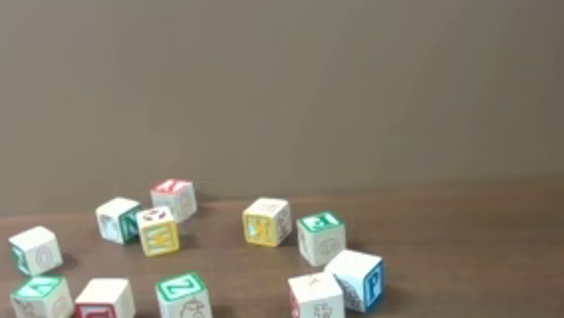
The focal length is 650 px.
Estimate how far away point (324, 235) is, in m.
0.497
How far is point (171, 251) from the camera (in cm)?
55.6
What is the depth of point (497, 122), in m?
0.595
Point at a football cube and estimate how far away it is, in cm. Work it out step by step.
Pixel: (354, 267)
Edges: (353, 251), (353, 309)
Span in pixels = 309 - 251 = 58 px
Physical span ≈ 4.0 cm
Depth = focal length · physical span / span in pixels = 650 · 4.0 / 58 = 44.8 cm
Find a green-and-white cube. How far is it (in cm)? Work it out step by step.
Pixel: (181, 289)
Edges: (159, 310), (208, 300)
Span in pixels = √((208 - 159)² + (310 - 300)²) = 50 px
Physical span ≈ 3.3 cm
Depth = focal length · physical span / span in pixels = 650 · 3.3 / 50 = 42.9 cm
